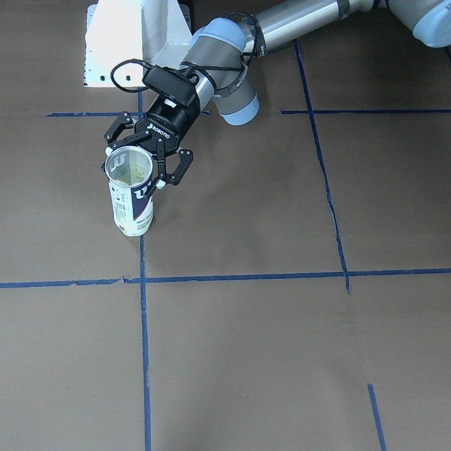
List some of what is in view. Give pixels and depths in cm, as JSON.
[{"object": "clear tennis ball can", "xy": [129, 168], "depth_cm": 76.4}]
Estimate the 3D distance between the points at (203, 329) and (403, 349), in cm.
37.2
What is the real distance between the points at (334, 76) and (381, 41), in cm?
19.1
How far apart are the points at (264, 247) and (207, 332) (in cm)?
21.1
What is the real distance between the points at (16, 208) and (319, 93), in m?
0.75
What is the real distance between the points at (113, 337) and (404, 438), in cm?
53.3
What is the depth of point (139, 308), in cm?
81.2
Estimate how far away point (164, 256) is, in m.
0.85
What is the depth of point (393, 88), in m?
1.06
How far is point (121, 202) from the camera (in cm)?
73.9
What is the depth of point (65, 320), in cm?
79.4
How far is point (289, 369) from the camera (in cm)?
77.8
